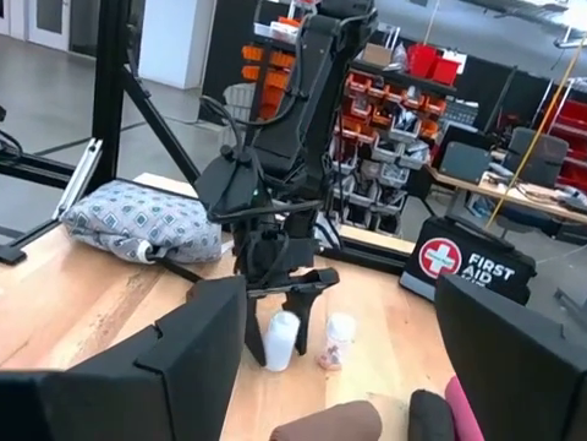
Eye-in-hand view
Relative to the camera, pixel <387, 114> sits at a depth of 2.16 m.
In the real scene, pixel <153, 34> and pixel <387, 114> are separated by 3.61 m, point to point.
Pixel <407, 86> appears at a camera distance of 2.08 m.
The distance between the camera and pixel <153, 34> comes out to 4.61 m.
Relative to pixel <405, 387>, pixel <543, 266> is further back by 2.80 m.
The camera is separated from pixel <426, 69> by 2.05 m.
In camera coordinates, pixel <307, 403> has a depth of 0.40 m.
